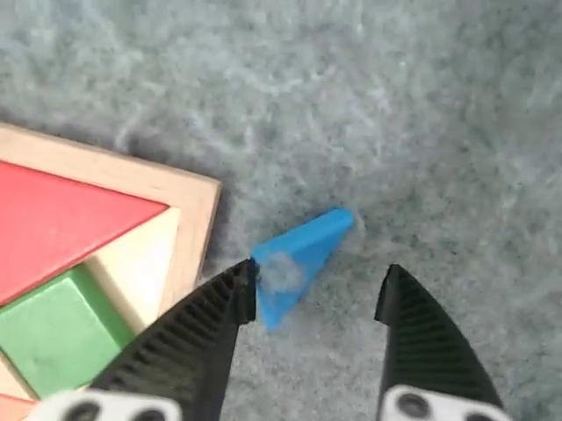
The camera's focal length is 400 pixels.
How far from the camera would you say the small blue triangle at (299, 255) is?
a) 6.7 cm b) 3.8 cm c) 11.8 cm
c) 11.8 cm
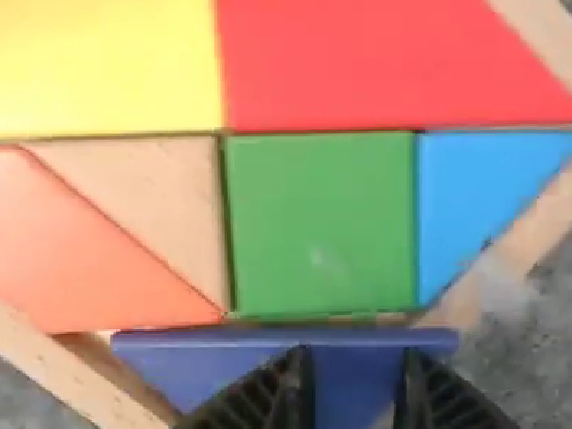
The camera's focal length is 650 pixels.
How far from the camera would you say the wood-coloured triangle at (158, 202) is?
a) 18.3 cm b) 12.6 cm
b) 12.6 cm
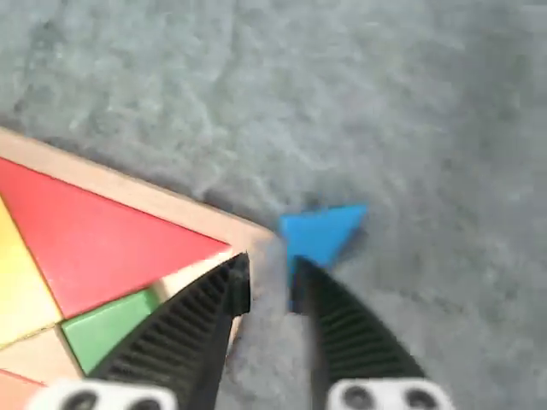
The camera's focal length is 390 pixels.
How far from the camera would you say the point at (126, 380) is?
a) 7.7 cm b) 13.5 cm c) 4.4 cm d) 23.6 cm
a) 7.7 cm
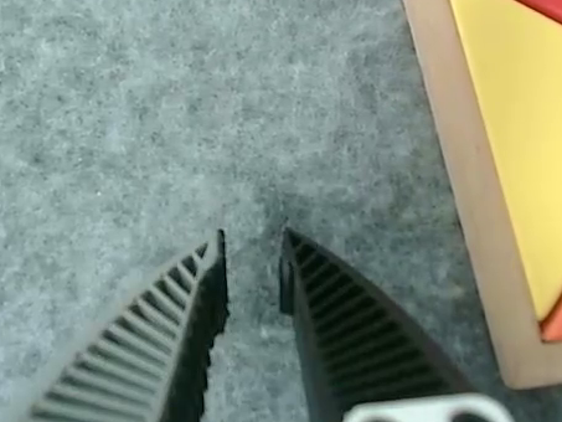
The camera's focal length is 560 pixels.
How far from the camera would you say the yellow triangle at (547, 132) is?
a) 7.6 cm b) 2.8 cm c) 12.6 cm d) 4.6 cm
c) 12.6 cm
